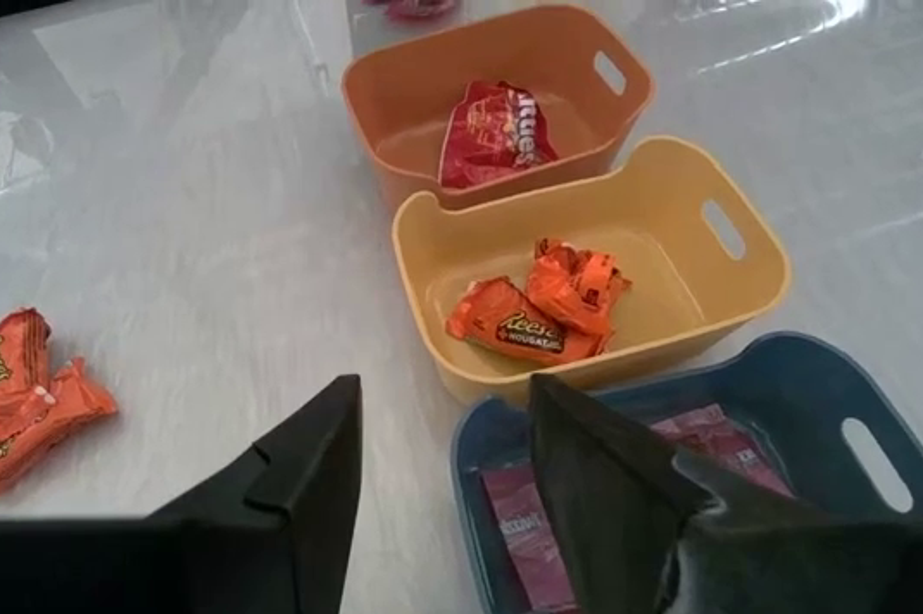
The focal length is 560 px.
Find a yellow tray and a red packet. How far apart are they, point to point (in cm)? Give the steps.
Yellow tray: pixel (713, 225), depth ≈ 26.3 cm
Red packet: pixel (497, 128), depth ≈ 32.7 cm
Difference in the image plane ≈ 11.2 cm
Depth difference = 32.7 - 26.3 = 6.4 cm
Distance = √(difference in the image plane² + depth difference²) = √(11.2² + 6.4²) = 12.9 cm
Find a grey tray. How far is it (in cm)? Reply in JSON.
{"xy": [816, 414], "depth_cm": 21.9}
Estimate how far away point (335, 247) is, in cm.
32.6
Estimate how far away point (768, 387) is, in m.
0.231
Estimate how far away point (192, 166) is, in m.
0.372
